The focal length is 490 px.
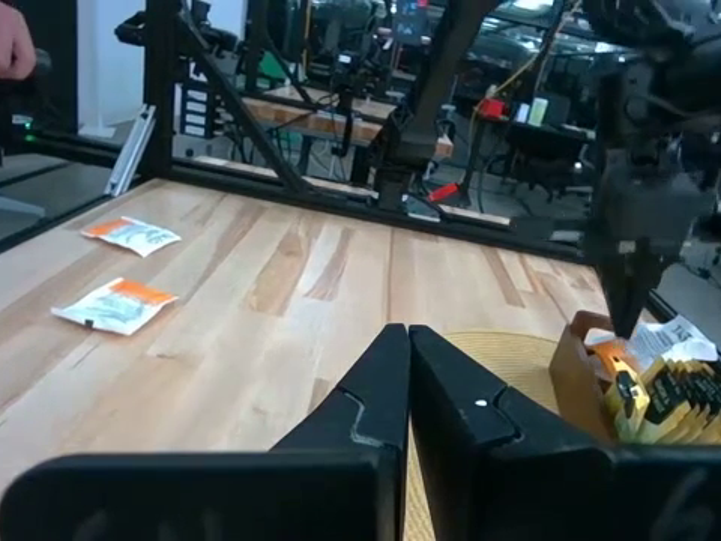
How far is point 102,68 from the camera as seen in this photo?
2649 mm

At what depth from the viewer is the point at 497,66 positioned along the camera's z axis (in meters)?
3.14

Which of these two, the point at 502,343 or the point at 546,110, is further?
the point at 546,110

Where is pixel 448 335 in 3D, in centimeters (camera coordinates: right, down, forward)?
(8.4, 6.2, 46.3)

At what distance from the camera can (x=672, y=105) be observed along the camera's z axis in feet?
1.07

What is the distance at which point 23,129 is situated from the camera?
0.72m

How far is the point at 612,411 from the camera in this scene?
0.33 m

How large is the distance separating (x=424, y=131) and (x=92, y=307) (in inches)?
18.72

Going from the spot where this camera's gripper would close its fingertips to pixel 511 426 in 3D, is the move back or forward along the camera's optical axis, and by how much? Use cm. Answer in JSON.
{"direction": "back", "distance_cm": 4.6}

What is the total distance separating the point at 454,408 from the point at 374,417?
0.01m

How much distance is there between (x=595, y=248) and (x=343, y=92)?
1348 mm

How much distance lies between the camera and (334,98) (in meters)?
1.61

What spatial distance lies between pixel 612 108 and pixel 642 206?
7.6 centimetres

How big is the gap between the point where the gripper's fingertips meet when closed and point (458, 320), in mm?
394

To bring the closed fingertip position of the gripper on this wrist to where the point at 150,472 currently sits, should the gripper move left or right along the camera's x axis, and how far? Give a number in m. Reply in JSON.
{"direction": "left", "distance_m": 0.027}

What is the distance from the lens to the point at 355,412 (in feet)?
0.22

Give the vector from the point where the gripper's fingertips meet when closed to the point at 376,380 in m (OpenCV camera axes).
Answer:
(-0.010, -0.001, -0.032)

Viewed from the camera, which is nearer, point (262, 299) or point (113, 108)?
point (262, 299)

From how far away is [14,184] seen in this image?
1937 mm

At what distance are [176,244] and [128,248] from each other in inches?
1.91

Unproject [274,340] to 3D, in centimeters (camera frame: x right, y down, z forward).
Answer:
(-7.1, 5.8, 40.7)

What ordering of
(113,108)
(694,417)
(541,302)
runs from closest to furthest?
(694,417) < (541,302) < (113,108)

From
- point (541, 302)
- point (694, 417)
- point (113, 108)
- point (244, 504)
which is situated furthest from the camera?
point (113, 108)

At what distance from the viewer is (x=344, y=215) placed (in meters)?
0.72

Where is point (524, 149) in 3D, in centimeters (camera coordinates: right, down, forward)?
(117.7, -86.4, 344.6)

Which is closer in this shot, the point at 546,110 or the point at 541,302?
the point at 541,302

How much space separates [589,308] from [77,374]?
52.8cm
